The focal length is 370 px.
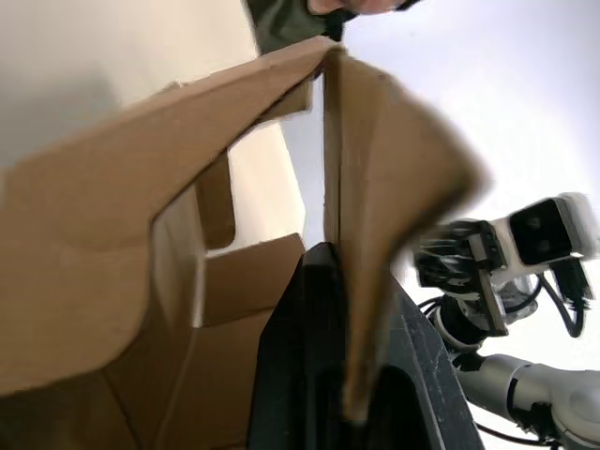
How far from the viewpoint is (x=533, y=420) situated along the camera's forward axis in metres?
0.330

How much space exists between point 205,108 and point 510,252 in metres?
0.277

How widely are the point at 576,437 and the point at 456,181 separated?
1.228 feet

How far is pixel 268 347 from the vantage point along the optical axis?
6.3 cm

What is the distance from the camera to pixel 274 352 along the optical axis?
0.063m

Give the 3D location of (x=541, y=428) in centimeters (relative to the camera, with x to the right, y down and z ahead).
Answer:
(21.5, 18.6, 32.4)

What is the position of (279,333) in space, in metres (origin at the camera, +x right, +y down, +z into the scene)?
(-0.004, 0.020, 0.066)

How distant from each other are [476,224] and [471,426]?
0.247m

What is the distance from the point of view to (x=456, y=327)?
1.269ft

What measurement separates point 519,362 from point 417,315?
379mm

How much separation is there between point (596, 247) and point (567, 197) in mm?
37

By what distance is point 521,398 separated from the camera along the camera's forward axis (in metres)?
0.343

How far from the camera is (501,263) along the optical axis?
0.866 ft

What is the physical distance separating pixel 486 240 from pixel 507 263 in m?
0.023

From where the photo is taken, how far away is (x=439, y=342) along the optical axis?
6.5 cm

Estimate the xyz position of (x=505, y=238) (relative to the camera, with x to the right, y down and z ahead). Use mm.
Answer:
(153, 13, 272)

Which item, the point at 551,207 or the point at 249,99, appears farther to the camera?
the point at 551,207

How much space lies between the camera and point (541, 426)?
32.4 cm

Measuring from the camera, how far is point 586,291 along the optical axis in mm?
243
